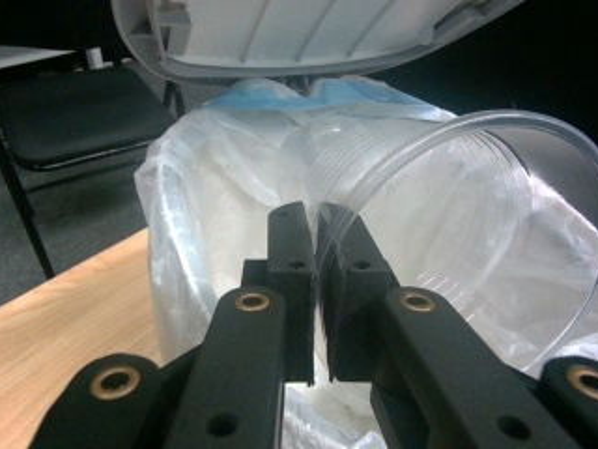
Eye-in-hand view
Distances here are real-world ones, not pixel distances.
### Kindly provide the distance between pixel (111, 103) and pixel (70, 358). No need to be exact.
80 centimeters

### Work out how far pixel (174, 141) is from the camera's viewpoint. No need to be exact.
19 centimeters

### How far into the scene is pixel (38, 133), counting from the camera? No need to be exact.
85 centimeters

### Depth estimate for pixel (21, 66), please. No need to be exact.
153 centimeters

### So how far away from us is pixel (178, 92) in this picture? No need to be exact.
99 centimeters

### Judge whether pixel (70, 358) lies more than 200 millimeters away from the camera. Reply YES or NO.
YES

